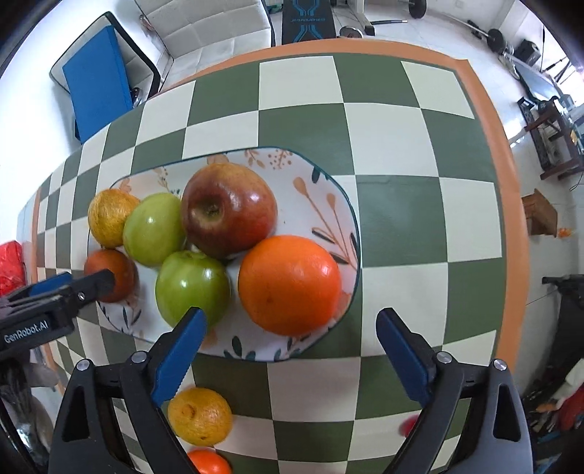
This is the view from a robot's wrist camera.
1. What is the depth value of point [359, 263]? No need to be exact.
about 6in
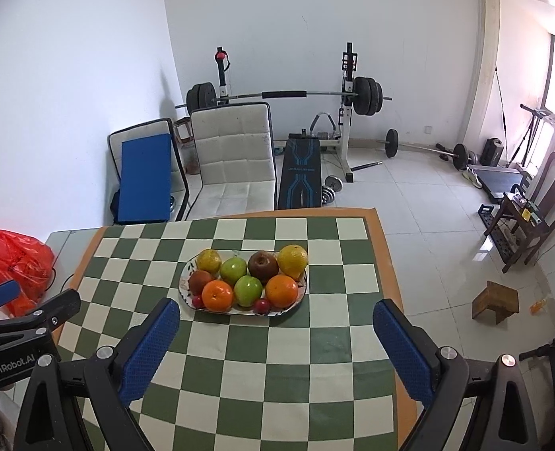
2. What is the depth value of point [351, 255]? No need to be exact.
about 22in
